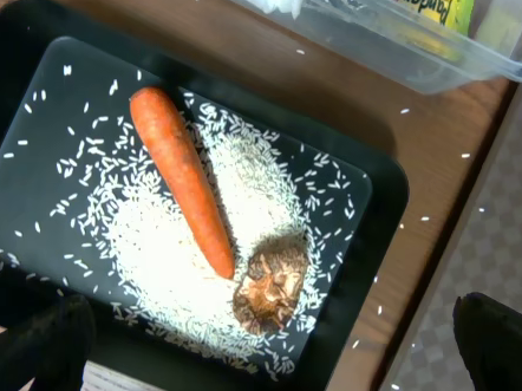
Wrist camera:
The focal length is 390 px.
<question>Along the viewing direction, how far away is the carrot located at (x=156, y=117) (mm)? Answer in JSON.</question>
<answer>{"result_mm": 238}</answer>
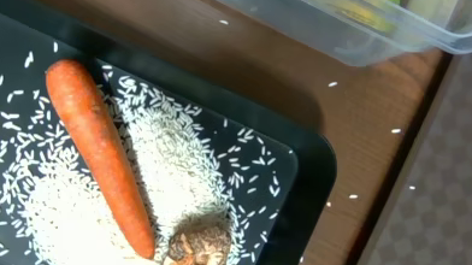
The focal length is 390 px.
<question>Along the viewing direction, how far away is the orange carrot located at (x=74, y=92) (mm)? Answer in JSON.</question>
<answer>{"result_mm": 233}</answer>
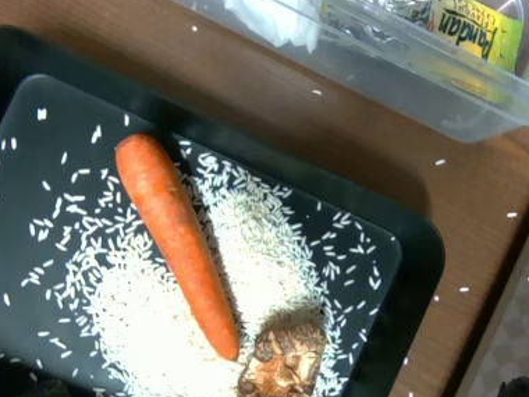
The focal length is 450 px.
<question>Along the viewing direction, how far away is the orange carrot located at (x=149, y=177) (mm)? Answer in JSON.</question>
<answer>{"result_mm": 238}</answer>
